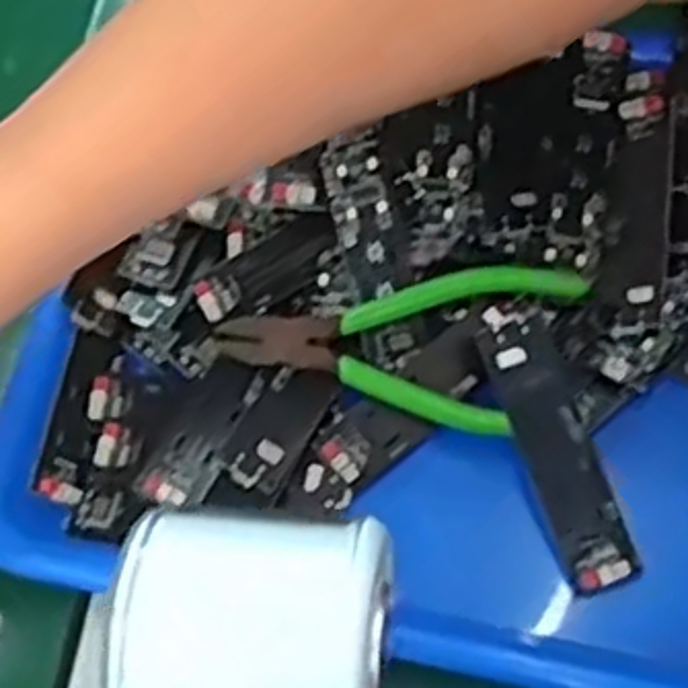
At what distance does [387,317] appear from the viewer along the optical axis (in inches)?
16.61

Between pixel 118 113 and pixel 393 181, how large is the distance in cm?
13.7

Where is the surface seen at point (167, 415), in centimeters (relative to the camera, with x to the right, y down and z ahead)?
(-6.4, 2.5, 43.2)

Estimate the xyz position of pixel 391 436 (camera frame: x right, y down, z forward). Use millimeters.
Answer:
(16, 32, 421)

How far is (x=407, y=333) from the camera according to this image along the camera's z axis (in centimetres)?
42.5

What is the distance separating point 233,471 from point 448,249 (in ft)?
0.36

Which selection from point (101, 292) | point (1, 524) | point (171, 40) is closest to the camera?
point (171, 40)

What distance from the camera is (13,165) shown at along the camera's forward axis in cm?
32.2

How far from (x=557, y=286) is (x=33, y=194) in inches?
7.15

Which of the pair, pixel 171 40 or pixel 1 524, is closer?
pixel 171 40

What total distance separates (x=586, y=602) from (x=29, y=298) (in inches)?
7.89

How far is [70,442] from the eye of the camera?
43.0cm

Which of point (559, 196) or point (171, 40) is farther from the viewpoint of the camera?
point (559, 196)

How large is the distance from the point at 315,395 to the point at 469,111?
4.76 inches

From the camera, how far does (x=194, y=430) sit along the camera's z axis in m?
0.43

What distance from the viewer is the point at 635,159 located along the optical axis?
43.4 cm

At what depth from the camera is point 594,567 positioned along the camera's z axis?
0.40 metres

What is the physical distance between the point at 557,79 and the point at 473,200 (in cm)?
6.1

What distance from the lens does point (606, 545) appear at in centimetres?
39.6

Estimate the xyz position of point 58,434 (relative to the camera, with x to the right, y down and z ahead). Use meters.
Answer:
(-0.103, 0.032, 0.428)

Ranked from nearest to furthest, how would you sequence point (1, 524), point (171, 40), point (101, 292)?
point (171, 40)
point (1, 524)
point (101, 292)

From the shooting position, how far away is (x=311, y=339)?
1.380 ft
